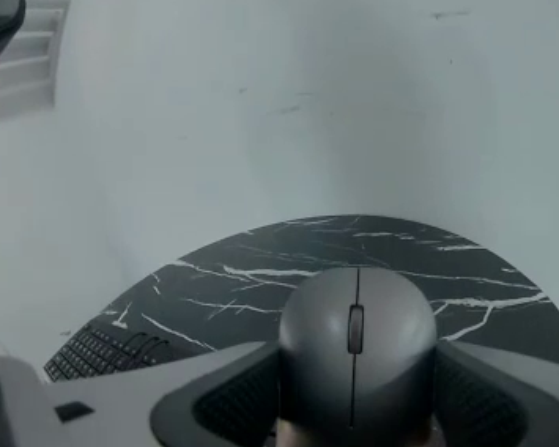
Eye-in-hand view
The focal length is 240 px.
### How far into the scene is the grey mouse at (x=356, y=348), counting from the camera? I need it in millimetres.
83

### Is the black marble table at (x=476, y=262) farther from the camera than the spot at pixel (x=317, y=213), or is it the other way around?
spot at pixel (x=317, y=213)

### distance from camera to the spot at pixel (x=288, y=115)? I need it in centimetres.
57.1

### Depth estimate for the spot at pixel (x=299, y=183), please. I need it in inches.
25.1

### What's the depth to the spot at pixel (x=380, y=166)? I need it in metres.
0.508

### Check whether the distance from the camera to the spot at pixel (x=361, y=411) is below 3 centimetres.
no

